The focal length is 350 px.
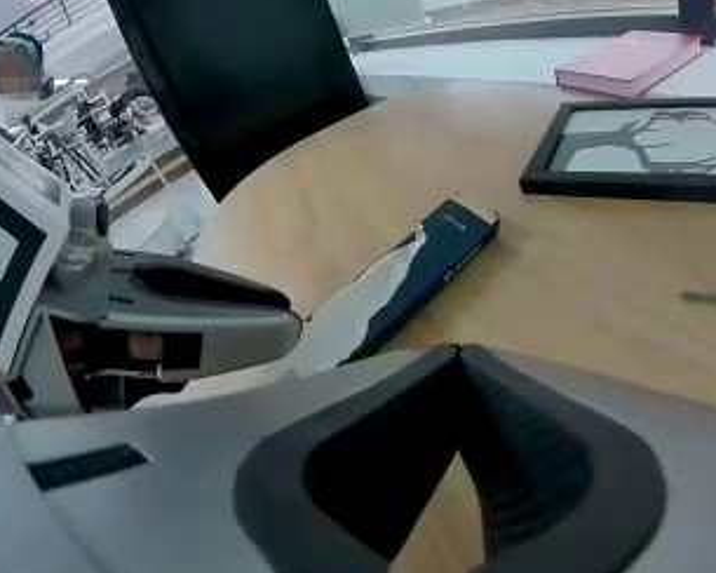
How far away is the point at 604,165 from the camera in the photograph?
21.6cm

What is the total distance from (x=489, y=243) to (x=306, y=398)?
0.623 ft

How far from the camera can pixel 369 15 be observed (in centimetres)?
113.5

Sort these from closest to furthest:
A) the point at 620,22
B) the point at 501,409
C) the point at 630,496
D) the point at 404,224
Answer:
the point at 630,496 < the point at 501,409 < the point at 404,224 < the point at 620,22

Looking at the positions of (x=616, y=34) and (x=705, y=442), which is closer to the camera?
(x=705, y=442)

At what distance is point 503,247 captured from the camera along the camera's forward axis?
23.0cm

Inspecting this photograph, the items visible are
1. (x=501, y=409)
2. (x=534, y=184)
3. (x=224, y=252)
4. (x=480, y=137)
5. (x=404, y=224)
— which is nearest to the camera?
(x=501, y=409)

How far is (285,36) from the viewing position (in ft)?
1.974

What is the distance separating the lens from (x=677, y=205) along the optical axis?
0.169 metres

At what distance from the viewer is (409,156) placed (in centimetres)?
39.3

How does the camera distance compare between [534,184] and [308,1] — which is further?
[308,1]

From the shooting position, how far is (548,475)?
7.3 centimetres

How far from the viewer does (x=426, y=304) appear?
22.7 cm

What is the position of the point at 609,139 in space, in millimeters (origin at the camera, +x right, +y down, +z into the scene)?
(210, -117, 231)

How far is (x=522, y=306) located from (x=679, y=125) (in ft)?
0.724

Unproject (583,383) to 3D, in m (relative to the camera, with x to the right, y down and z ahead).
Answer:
(0.054, 0.028, 0.079)

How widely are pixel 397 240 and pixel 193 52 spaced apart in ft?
1.925

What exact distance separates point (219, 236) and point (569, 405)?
1.504 ft

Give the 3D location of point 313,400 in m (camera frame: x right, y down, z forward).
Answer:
(-0.011, 0.027, 0.088)

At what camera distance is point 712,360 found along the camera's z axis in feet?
0.381

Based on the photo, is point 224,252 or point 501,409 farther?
point 224,252

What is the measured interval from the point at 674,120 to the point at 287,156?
1.832 feet

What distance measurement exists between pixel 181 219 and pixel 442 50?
1.401m
